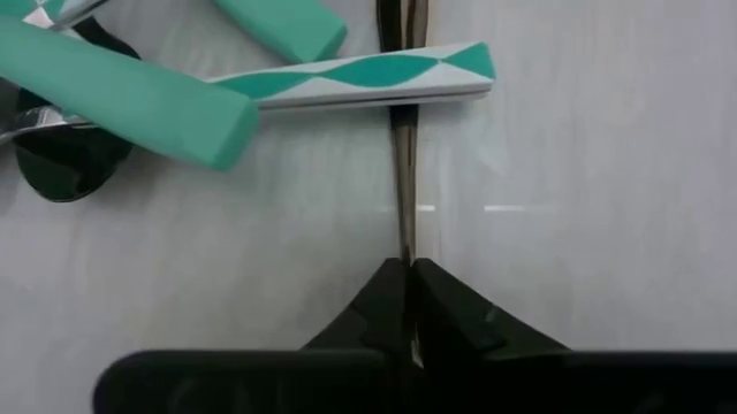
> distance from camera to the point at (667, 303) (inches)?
4 inches
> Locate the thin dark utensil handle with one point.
(403, 173)
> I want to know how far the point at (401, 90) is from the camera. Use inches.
4 inches
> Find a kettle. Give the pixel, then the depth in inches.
not visible
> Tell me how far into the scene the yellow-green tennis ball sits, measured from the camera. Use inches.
not in frame
